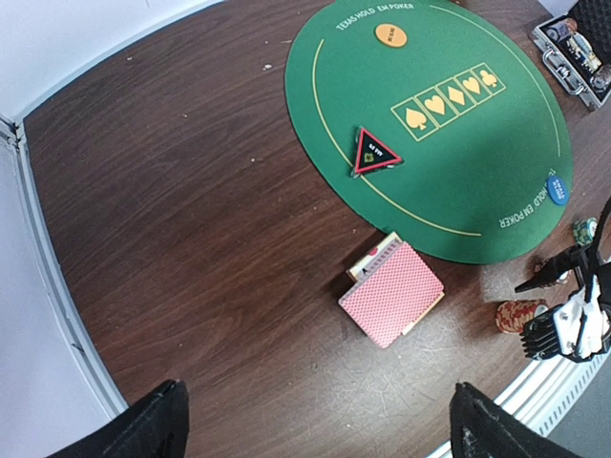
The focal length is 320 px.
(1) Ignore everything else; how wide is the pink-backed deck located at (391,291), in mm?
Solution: 94 millimeters
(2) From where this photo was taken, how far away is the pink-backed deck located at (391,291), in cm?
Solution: 30.8 centimeters
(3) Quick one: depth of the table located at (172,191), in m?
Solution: 0.342 meters
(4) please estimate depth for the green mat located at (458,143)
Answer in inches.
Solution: 15.2 inches
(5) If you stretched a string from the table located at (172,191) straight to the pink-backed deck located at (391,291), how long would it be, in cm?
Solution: 26.4 centimeters
